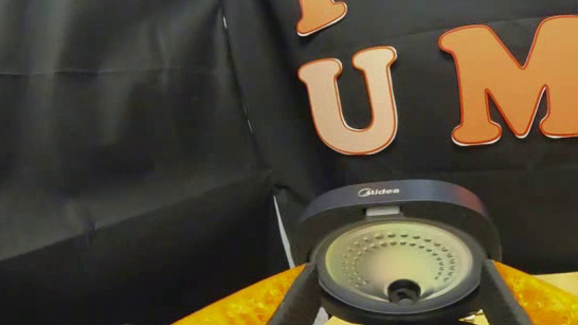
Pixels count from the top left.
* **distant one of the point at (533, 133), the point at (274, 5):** the point at (274, 5)
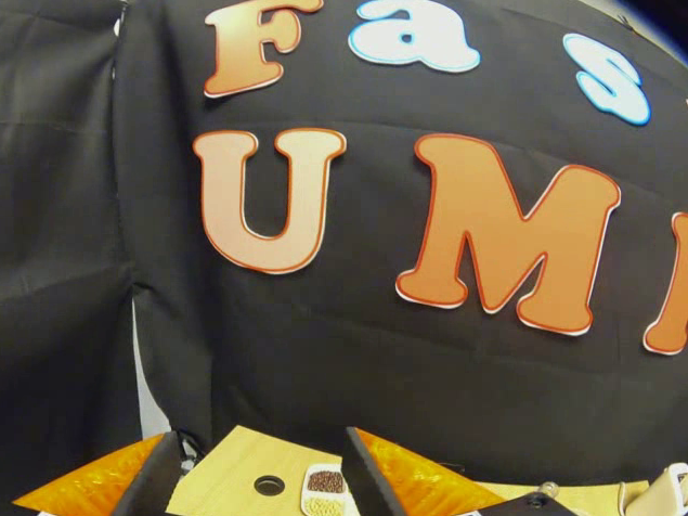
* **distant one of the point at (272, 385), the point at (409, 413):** the point at (272, 385)
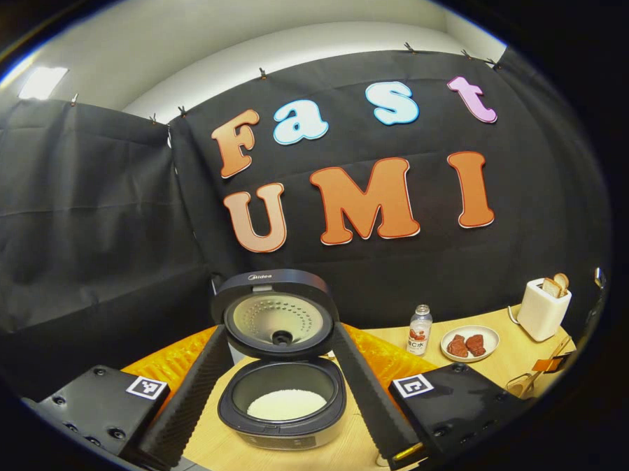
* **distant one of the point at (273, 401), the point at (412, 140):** the point at (412, 140)
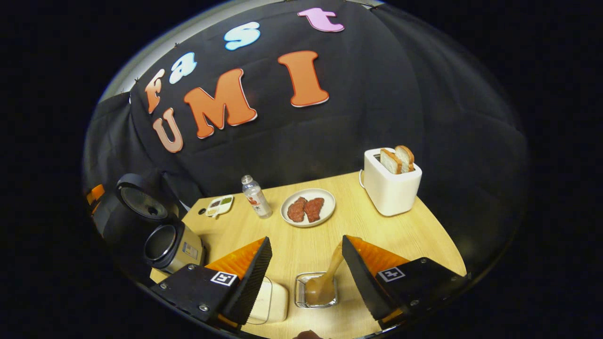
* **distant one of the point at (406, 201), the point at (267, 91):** the point at (267, 91)
